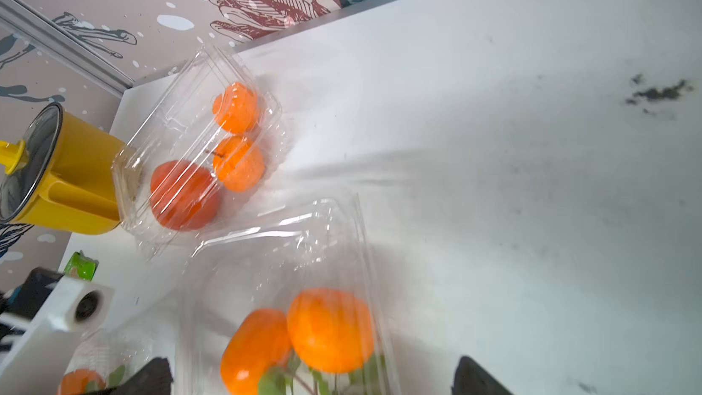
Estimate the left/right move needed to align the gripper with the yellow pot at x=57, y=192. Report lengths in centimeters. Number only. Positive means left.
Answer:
31.7
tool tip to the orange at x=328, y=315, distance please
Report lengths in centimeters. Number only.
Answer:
9.5
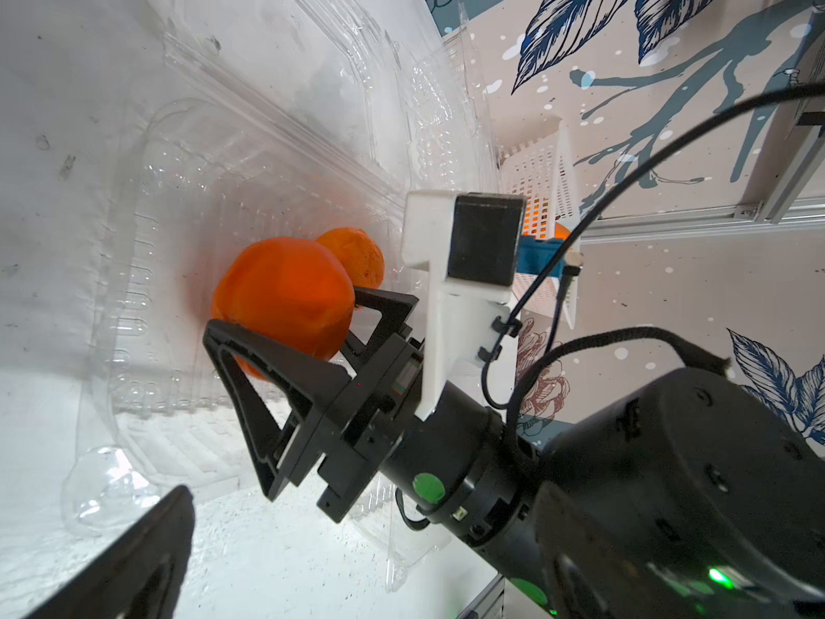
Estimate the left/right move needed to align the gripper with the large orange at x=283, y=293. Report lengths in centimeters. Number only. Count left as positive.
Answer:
3.7
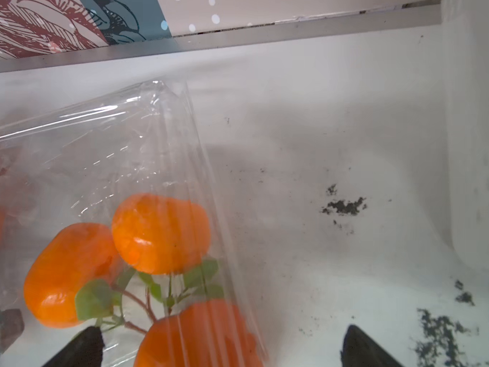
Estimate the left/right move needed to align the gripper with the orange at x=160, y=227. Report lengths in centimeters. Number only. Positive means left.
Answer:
3.7
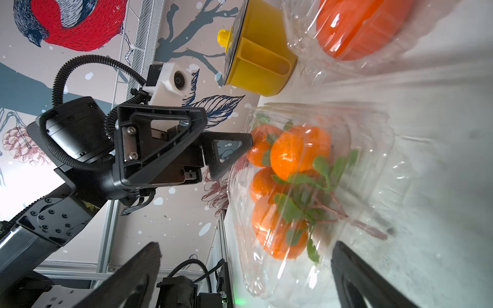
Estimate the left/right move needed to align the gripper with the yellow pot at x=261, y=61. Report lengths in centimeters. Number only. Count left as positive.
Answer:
-2.4
